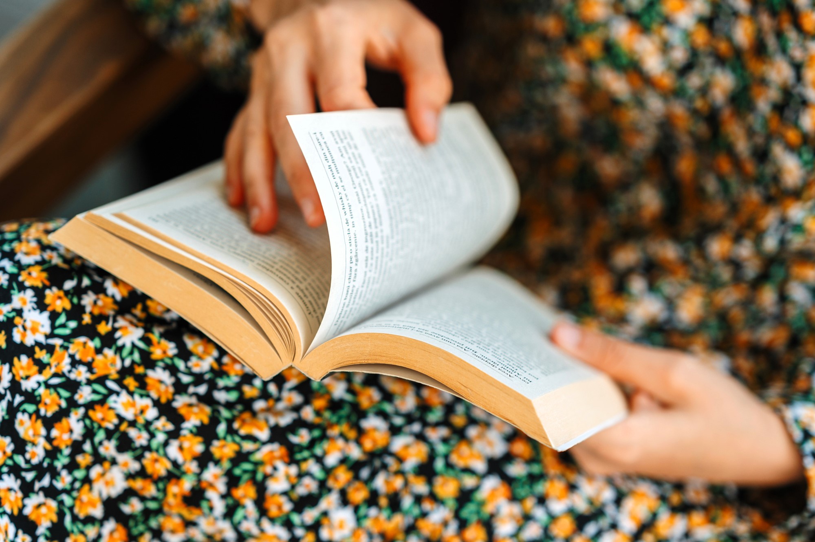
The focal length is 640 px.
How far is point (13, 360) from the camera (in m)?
0.23
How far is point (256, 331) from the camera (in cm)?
22.8
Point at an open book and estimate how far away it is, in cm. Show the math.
Location: (362, 271)
Endpoints: (80, 214), (618, 389)
Size in pixels = √((618 - 80)² + (389 - 214)²) = 566 px
True size ≈ 21.5 cm
Distance from the camera = focal length × true size / size in pixels = 640 × 21.5 / 566 = 24.3 cm
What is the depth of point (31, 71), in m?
0.35
